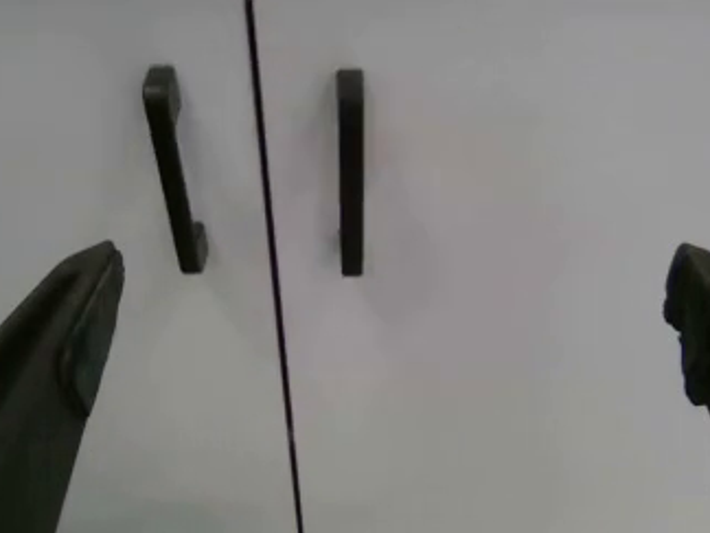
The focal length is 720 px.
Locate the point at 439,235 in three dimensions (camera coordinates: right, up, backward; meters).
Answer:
(0.042, 0.015, -0.359)

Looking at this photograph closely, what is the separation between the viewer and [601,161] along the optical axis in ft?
1.099

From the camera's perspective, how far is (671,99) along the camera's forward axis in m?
0.318

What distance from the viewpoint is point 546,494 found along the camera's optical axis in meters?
0.481

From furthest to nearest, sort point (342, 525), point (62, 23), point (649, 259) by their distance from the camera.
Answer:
point (342, 525), point (649, 259), point (62, 23)

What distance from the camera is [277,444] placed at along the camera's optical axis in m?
0.453

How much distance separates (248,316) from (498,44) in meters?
0.189

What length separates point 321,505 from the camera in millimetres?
491

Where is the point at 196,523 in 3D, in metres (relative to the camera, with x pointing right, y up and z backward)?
(-0.114, -0.185, -0.514)

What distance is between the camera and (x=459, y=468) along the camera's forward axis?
1.528 feet

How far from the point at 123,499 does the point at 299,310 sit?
224 millimetres

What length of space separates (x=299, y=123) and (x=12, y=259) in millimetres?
171

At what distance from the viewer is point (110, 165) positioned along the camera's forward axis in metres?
0.337

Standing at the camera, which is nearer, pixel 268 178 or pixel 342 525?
pixel 268 178

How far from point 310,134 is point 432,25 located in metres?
0.072

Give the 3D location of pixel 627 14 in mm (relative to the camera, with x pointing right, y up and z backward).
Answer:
(111, 103, -296)

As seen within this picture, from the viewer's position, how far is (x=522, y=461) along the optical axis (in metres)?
0.461

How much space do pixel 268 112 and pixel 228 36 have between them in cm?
3.7

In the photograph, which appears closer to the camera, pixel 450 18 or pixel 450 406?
pixel 450 18

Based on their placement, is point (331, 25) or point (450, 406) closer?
point (331, 25)

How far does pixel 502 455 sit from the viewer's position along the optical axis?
1.502 ft

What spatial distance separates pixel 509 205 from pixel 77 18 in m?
0.208

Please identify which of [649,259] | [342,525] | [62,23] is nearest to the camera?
[62,23]
